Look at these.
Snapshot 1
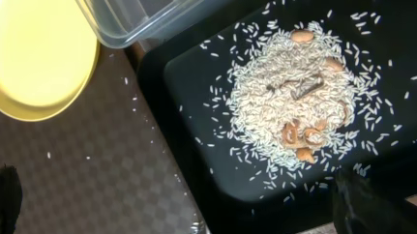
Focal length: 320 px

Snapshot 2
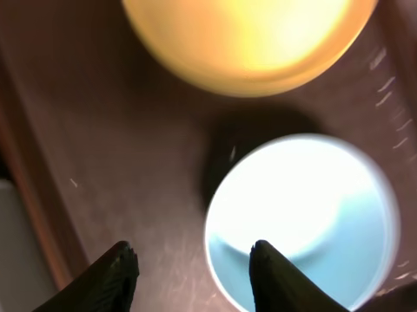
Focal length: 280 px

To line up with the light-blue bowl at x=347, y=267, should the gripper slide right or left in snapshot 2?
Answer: Right
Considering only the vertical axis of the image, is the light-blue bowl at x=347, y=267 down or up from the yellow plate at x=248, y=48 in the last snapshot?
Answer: Down
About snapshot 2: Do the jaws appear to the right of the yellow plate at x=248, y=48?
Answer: No
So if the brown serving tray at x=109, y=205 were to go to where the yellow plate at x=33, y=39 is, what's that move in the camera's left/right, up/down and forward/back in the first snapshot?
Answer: 9.5 centimeters left; 18.6 centimeters up; 2.9 centimeters forward
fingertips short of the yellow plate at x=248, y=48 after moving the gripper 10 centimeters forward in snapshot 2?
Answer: Yes
